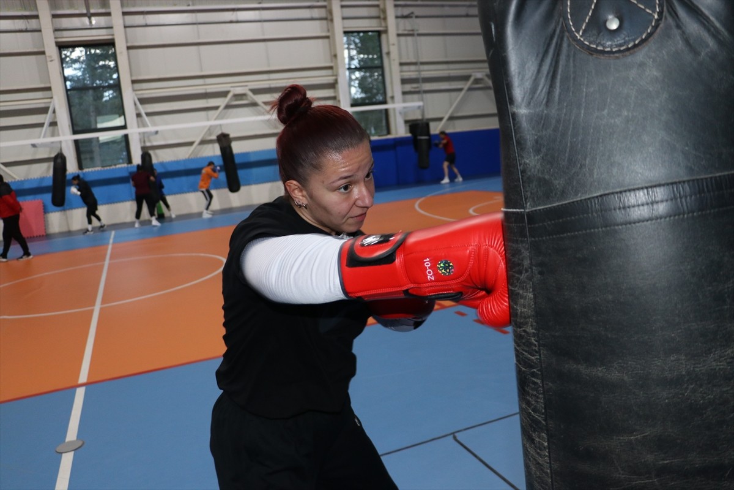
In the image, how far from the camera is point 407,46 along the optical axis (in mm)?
18516

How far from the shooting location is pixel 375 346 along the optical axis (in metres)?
4.67

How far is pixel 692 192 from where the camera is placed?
74 cm

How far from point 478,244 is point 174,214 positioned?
53.6 feet

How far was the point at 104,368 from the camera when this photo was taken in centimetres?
470

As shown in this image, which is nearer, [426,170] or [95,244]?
[95,244]

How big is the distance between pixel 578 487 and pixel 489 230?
43 centimetres

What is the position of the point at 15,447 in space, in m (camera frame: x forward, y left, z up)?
(3.52, 2.10, -1.21)

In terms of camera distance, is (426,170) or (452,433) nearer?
(452,433)

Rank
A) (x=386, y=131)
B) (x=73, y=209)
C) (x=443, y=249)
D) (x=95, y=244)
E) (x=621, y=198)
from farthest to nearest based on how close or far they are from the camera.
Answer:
(x=386, y=131) > (x=73, y=209) > (x=95, y=244) > (x=443, y=249) > (x=621, y=198)

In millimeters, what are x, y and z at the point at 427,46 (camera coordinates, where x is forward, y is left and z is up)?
(18844, -1927, 6349)

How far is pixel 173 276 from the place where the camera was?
7.80 meters

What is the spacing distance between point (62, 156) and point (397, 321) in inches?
572

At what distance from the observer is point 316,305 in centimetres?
156

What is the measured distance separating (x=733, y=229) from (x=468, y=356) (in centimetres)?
354

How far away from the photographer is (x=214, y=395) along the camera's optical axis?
3975 mm

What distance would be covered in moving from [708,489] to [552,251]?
381 millimetres

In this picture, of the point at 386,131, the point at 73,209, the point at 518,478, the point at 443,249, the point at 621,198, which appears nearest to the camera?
the point at 621,198

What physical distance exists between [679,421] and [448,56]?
64.2 ft

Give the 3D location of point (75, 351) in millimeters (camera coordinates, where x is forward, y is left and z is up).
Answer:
(5156, 2551, -929)

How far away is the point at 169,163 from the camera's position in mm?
15883

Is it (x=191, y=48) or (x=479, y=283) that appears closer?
(x=479, y=283)

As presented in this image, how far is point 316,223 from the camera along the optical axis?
63.8 inches
